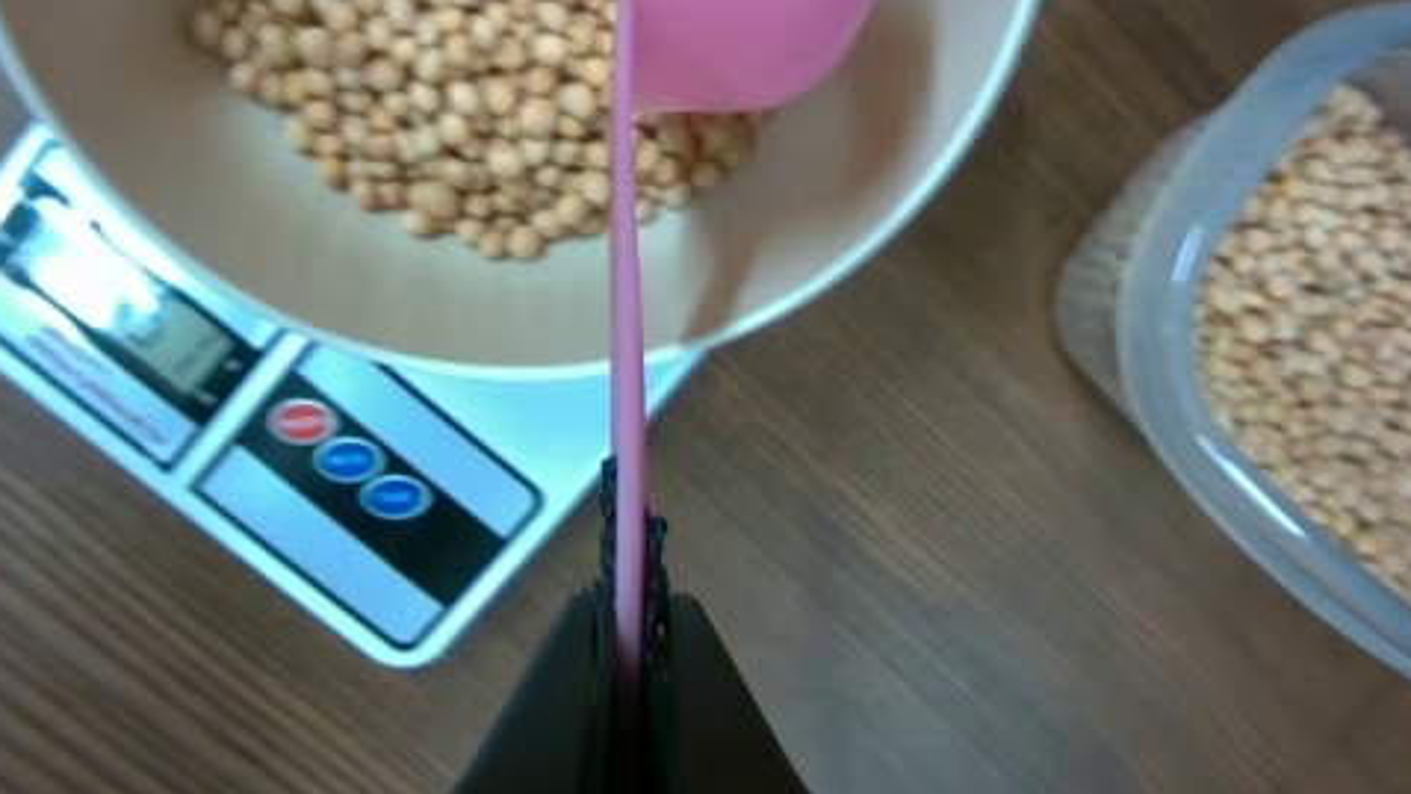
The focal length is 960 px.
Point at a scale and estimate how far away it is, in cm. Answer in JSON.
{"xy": [379, 479], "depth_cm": 22.8}
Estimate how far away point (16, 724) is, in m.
0.24
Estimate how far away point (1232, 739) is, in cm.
27.7
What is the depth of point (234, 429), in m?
0.23
